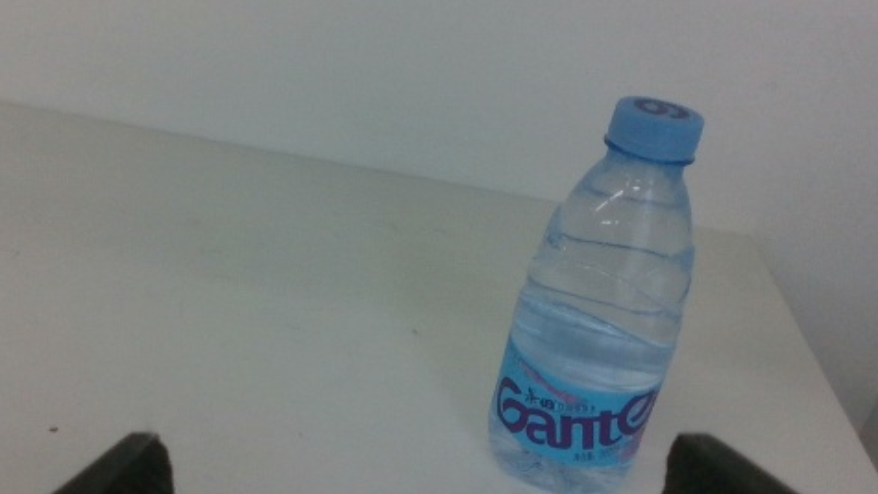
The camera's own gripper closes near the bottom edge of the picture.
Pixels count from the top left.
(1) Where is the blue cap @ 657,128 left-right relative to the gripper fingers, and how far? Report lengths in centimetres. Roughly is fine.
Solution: From here, 9 centimetres right.
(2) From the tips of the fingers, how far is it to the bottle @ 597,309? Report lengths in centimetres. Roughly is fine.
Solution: About 21 centimetres from the bottle @ 597,309.
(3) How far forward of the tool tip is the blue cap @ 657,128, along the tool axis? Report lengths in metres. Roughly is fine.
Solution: Close to 0.19 metres.
